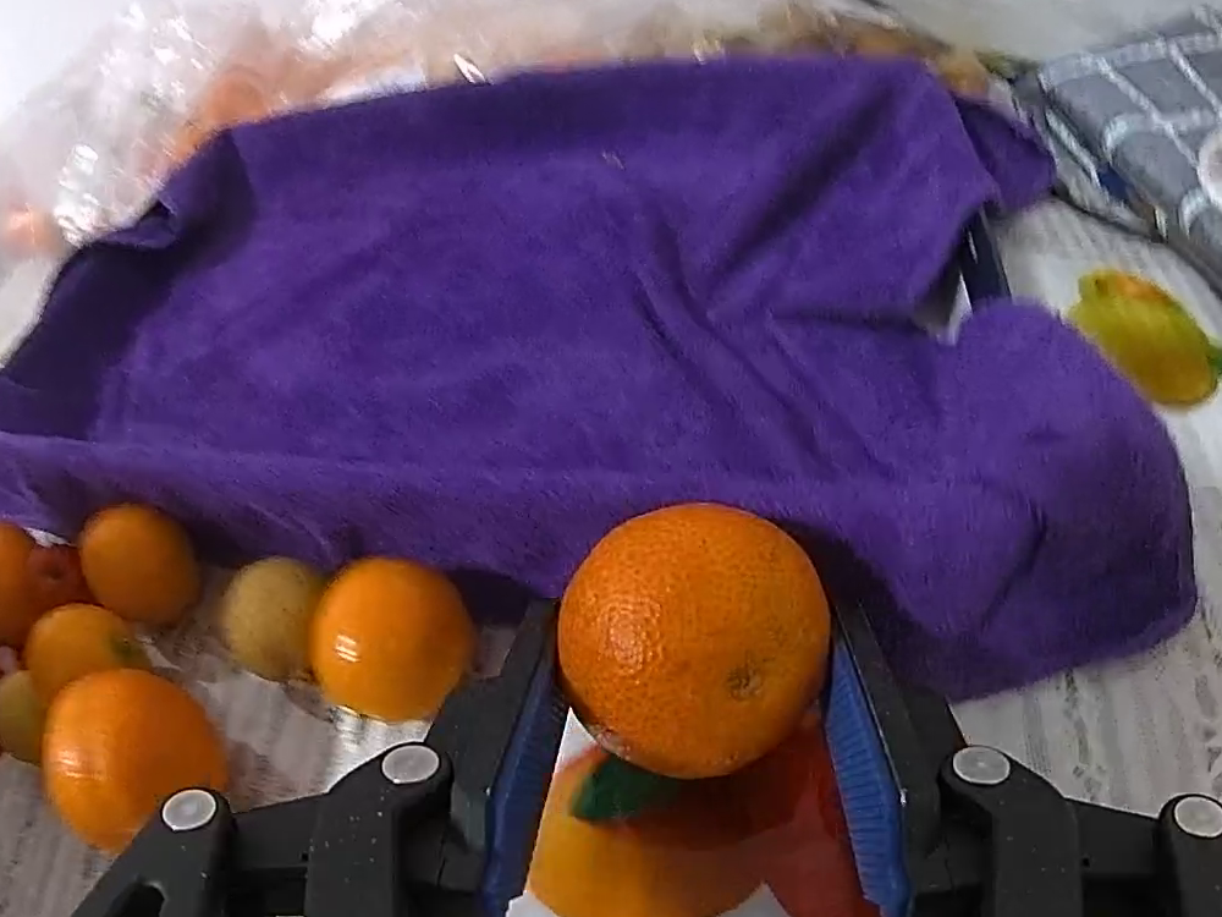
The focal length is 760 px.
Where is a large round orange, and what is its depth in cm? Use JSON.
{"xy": [695, 611], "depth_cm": 9.7}
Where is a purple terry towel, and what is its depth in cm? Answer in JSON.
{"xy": [466, 330], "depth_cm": 21.6}
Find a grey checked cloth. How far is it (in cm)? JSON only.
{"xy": [1123, 115], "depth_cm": 22.2}
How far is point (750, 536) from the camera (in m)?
0.107
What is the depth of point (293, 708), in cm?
14.2
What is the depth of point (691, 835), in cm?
12.0
